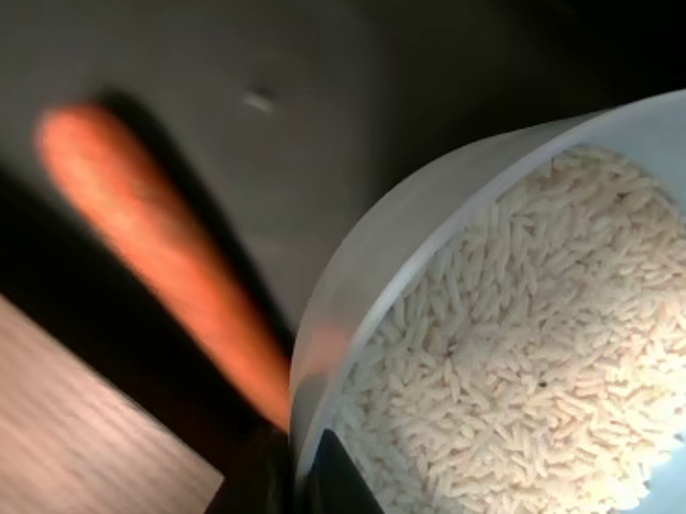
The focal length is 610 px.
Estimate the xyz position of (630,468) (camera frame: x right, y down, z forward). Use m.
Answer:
(0.065, 0.048, 0.144)

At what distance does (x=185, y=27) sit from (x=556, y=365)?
0.497 feet

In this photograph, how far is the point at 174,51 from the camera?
19.6cm

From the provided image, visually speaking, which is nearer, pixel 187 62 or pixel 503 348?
pixel 503 348

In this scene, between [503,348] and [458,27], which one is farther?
[458,27]

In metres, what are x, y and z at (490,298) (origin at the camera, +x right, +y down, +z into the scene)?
(0.031, 0.009, 0.131)

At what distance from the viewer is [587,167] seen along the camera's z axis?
0.128m

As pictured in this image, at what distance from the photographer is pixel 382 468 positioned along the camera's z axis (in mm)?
129

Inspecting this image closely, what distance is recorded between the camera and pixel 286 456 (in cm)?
8.3

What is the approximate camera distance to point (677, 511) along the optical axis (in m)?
0.144

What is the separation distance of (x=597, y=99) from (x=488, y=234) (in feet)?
0.329

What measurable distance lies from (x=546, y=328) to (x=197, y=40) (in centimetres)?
14.0

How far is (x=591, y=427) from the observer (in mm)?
141

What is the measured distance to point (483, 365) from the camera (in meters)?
0.134

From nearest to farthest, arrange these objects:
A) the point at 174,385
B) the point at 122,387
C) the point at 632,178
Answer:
the point at 632,178
the point at 122,387
the point at 174,385

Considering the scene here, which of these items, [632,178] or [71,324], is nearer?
[632,178]

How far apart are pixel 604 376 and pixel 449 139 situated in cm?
9.2

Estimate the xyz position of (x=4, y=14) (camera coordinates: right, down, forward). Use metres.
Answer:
(-0.115, -0.082, 0.193)

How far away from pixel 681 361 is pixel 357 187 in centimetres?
10.4

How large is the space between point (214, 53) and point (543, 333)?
134 mm

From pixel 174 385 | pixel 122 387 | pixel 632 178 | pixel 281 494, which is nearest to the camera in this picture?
pixel 281 494

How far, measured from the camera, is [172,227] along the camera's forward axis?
0.609ft

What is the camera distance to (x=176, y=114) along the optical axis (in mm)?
199
